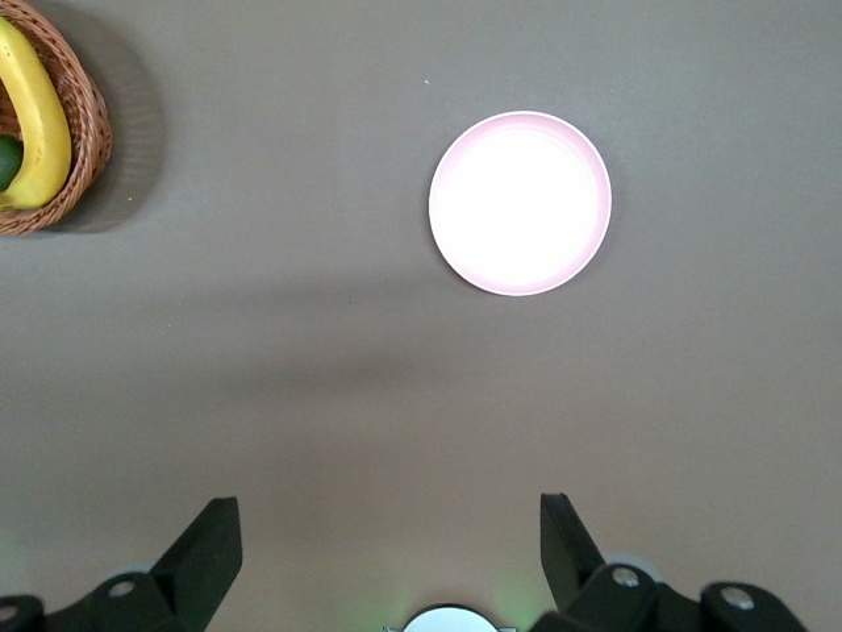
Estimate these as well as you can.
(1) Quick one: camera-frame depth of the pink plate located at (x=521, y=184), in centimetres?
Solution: 56.0 centimetres
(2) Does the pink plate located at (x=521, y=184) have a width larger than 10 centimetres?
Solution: yes
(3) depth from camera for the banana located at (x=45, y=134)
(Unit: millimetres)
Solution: 536 millimetres
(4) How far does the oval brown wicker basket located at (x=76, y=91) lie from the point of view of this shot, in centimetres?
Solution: 51.1 centimetres
